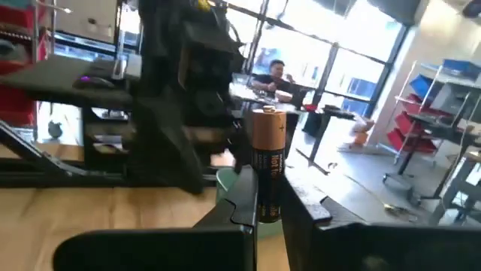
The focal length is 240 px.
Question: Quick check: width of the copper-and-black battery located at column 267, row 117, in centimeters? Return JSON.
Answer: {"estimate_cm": 1.2}

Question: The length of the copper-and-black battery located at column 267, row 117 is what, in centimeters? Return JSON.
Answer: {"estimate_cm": 4.8}

